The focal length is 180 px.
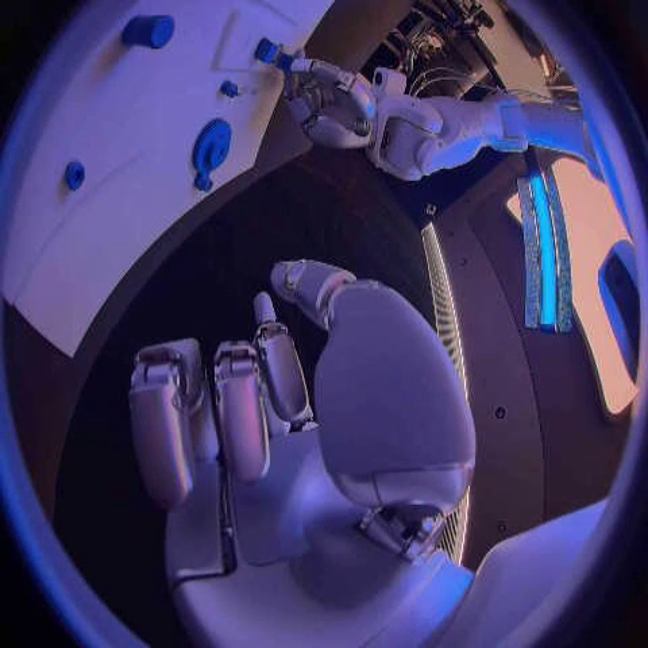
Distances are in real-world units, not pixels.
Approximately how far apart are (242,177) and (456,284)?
229.8 centimetres

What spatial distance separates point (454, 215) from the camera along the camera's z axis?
200.5 centimetres

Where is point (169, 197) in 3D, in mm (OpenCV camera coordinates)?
(-174, -118, 151)

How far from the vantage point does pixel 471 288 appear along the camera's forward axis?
156.0cm

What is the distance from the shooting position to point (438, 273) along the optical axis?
82.16 inches

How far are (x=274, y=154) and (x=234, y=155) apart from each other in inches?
7.03

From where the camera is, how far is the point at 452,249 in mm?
1940

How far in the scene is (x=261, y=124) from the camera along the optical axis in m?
0.223

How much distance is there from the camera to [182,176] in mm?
151

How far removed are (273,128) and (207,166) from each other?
0.637 feet

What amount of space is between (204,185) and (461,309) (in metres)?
2.215

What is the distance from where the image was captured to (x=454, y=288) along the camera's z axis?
70.22 inches

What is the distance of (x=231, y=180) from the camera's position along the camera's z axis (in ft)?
0.912

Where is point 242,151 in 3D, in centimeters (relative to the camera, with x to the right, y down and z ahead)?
(-12.5, -22.6, 23.3)

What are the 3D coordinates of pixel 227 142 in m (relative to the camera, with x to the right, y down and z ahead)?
(-0.114, -0.181, 0.167)

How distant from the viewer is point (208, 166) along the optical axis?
0.551 feet
